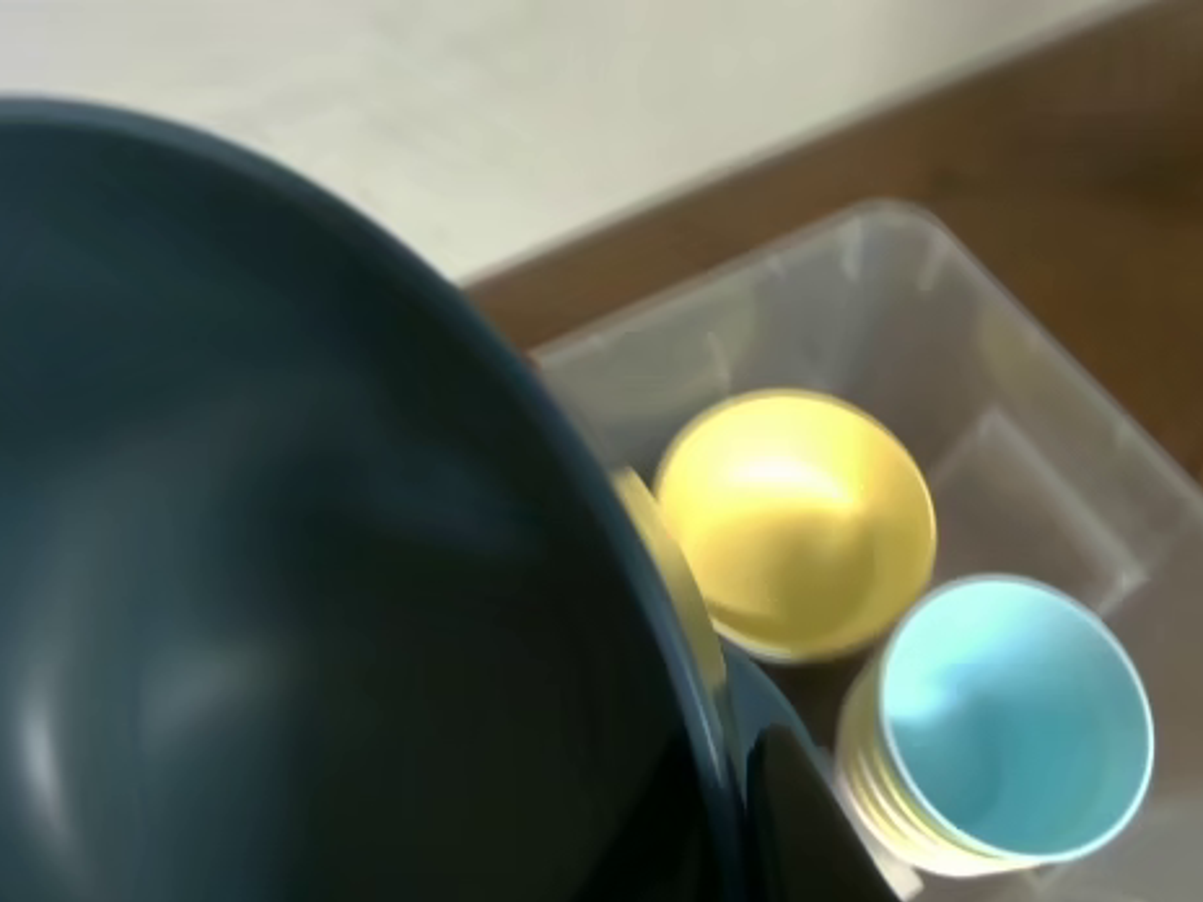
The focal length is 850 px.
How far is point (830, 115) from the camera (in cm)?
56.4
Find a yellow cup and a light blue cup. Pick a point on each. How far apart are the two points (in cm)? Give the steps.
Yellow cup: pixel (792, 488), depth ~ 38.6 cm
Light blue cup: pixel (1015, 711), depth ~ 28.9 cm
Offset across the image ~ 10.1 cm
Depth offset = 38.6 - 28.9 = 9.7 cm
Total distance = sqrt(offset across the image**2 + depth offset**2) = sqrt(10.1**2 + 9.7**2) = 14.0 cm
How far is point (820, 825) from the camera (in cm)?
6.9
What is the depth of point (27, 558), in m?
0.15
